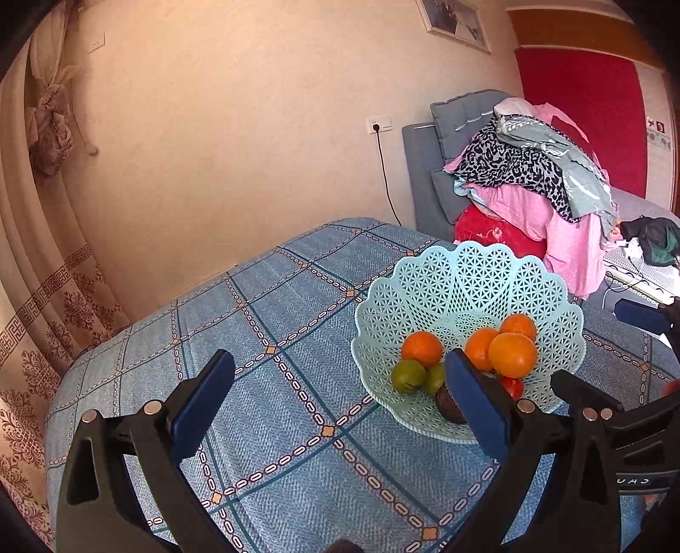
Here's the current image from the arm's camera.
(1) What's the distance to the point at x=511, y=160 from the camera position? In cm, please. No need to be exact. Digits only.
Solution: 102
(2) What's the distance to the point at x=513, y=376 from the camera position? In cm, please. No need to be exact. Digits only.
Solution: 15
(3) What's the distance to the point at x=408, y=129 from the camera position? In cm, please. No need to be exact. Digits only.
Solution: 133
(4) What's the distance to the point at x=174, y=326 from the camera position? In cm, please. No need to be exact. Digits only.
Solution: 38
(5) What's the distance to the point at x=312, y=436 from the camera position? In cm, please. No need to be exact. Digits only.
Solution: 20
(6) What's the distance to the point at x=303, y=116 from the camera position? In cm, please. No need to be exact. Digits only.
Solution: 105
